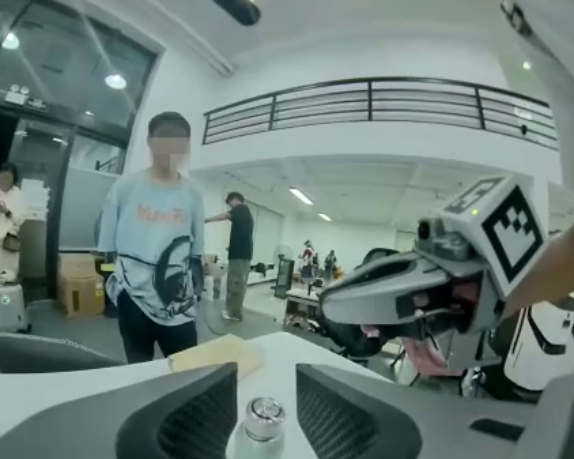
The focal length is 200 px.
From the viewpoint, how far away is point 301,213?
228.37 inches

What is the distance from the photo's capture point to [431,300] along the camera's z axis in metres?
0.135

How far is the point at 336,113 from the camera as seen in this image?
2.853 metres

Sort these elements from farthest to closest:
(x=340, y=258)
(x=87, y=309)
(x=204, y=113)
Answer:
(x=340, y=258)
(x=204, y=113)
(x=87, y=309)

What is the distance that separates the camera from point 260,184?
15.482 feet

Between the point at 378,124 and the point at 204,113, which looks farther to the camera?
the point at 204,113

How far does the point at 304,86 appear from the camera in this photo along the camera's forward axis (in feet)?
10.168

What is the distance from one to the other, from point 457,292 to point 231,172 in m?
4.325

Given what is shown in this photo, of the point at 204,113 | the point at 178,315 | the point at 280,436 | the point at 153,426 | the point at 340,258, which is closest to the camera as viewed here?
the point at 153,426

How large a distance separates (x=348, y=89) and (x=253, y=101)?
5.305 ft

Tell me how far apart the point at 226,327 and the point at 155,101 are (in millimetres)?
3762

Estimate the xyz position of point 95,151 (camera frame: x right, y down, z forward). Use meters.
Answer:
(-2.866, -1.346, 2.399)

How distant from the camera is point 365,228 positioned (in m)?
5.484

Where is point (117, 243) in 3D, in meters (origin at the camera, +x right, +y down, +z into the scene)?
(-0.669, 0.029, 0.665)

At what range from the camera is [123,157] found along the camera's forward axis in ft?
9.162

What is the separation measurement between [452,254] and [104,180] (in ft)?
12.743

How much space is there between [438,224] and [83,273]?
315.2cm

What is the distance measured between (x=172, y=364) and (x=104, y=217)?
661mm

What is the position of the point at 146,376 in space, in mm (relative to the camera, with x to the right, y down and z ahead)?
(-333, 337, 339)

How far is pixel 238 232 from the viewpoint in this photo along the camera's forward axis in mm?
2640

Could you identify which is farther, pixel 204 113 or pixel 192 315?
pixel 204 113

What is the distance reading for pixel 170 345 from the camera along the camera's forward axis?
0.724m
